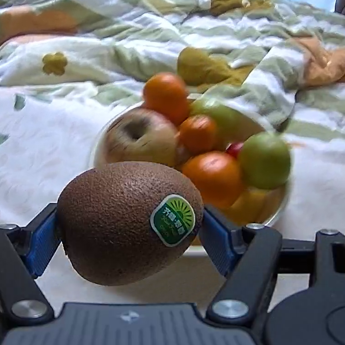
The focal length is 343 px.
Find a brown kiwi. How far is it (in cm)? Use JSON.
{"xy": [128, 222], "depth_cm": 11.2}
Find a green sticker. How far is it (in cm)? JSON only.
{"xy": [172, 220], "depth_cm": 11.6}
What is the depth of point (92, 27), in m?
0.93
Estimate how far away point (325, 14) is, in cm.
101.7
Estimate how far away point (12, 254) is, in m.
0.08
